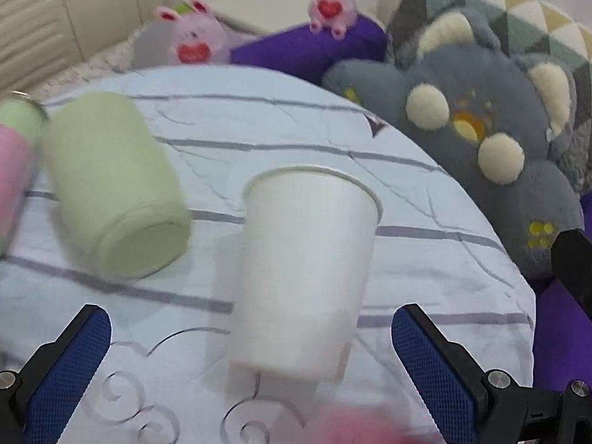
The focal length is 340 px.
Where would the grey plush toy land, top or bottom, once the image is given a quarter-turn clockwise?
bottom
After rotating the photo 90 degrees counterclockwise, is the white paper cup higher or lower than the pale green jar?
higher
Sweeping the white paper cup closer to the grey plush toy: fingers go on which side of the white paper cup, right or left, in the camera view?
left
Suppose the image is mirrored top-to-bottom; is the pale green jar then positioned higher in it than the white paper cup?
no
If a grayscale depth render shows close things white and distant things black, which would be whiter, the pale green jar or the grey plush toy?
the pale green jar
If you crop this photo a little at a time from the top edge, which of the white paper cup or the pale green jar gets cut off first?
the pale green jar
